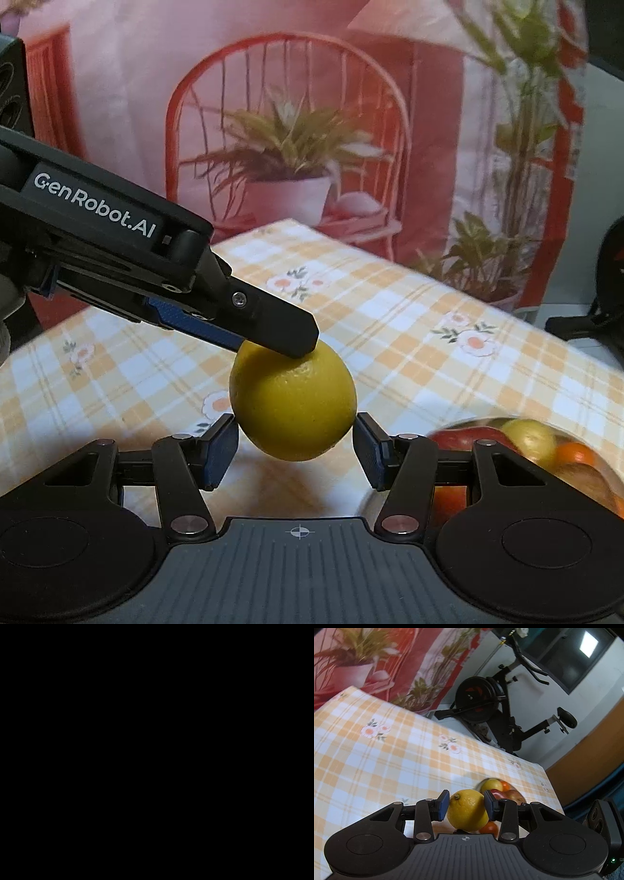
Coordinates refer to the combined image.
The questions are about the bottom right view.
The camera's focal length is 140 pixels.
Would you say the point at (458,733) or the point at (379,707) is farther from the camera? -> The point at (458,733), by depth.
Estimate depth: the point at (462,835). -> It's about 61 mm away.
Find the depth of the checked tablecloth at (391,754). -> Close to 257 mm.
Camera distance of the point at (553,688)? -> It's about 1109 mm away.
Find the distance between the checked tablecloth at (391,754) and the round yellow lemon at (468,810). -> 193 mm
Does the round yellow lemon at (468,810) fall at a range of less than 240 mm from the camera? True or false? -> True
